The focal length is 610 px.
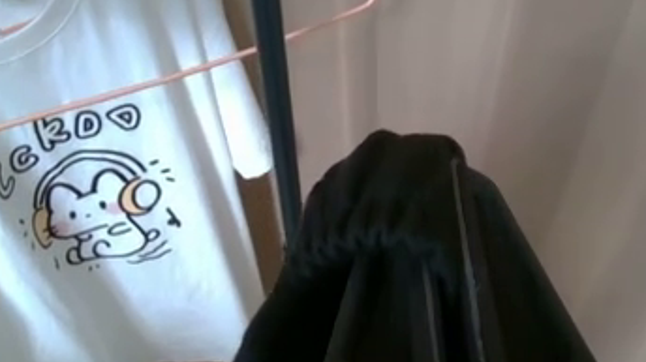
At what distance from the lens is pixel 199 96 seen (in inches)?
28.25

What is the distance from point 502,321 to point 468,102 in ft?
2.01

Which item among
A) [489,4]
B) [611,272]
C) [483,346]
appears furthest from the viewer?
[611,272]

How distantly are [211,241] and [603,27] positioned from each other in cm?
54.8

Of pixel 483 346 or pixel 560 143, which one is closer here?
pixel 483 346

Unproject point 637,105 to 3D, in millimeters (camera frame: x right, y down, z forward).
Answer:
(301, -72, 559)

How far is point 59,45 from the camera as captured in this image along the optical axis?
0.61 metres

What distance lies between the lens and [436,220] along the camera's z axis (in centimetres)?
10.2

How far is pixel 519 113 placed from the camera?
64.5 centimetres

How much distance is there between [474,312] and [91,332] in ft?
2.64

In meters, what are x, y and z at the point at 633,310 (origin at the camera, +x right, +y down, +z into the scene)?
(0.412, 0.172, 0.763)

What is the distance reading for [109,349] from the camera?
2.816 ft

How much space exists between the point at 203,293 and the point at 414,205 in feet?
2.71

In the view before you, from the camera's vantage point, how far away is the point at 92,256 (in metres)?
0.79

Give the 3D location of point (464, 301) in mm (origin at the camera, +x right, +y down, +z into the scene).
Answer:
(22, 18, 90)

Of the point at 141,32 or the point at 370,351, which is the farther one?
the point at 141,32

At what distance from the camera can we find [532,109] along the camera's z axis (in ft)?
2.07

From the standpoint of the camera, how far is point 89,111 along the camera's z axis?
2.184 feet

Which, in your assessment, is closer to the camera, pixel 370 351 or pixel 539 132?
pixel 370 351

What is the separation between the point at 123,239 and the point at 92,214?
5.7 cm

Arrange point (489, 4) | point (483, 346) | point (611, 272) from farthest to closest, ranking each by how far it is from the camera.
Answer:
point (611, 272), point (489, 4), point (483, 346)

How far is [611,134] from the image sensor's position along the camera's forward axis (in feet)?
1.95
